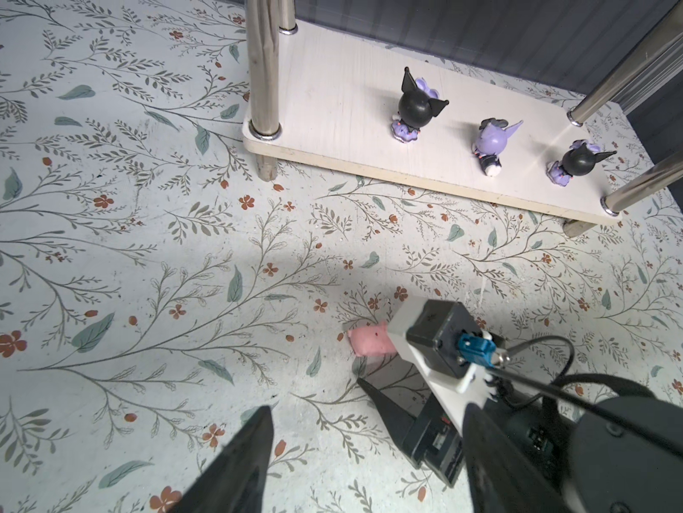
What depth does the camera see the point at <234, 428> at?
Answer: Its depth is about 0.247 meters.
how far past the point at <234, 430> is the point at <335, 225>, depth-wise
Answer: By about 0.095 meters.
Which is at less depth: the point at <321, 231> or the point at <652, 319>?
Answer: The point at <321, 231> is nearer.
